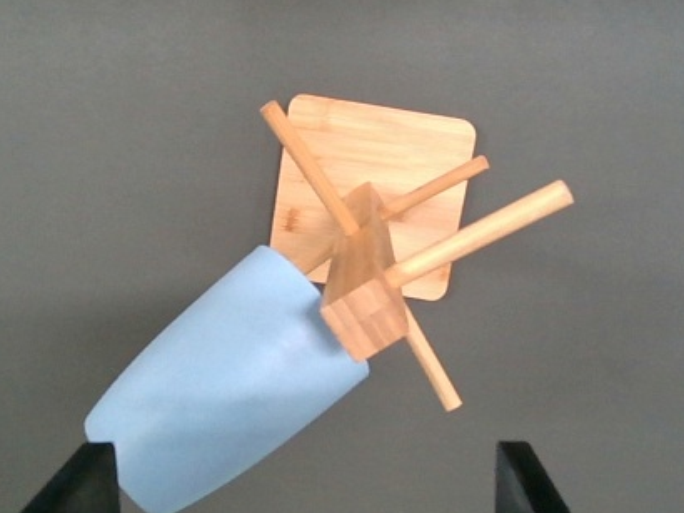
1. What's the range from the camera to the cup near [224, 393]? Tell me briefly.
About 24.8 cm.
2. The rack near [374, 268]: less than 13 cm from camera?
no
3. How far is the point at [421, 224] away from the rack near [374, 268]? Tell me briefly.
About 32.7 cm apart.
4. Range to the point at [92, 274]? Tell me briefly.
Around 59.6 cm.
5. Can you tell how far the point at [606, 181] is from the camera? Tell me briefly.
About 56.9 cm from the camera.
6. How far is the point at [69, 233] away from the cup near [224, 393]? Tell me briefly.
Around 40.5 cm.
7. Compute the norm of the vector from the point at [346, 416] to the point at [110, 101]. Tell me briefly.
Around 36.1 cm, point to point.
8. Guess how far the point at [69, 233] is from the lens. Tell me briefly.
The depth is 58.9 cm.
